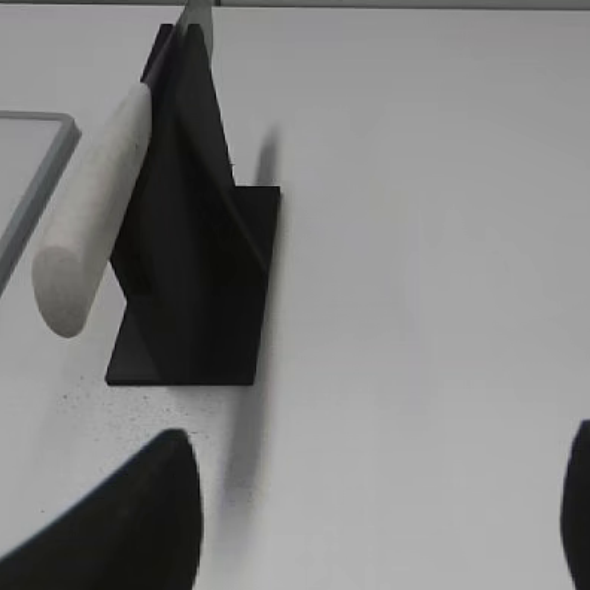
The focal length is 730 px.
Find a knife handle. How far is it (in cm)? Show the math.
Location: (81, 234)
Endpoints: (64, 195), (122, 217)
Span in the image = √((122 − 64)² + (217 − 195)²) = 62 px
Physical span ≈ 2.3 cm
Distance from the camera = focal length × physical span / span in the image = 730 × 2.3 / 62 = 27.1 cm
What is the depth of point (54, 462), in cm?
36.2
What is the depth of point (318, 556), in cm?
33.2
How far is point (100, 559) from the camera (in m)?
0.083
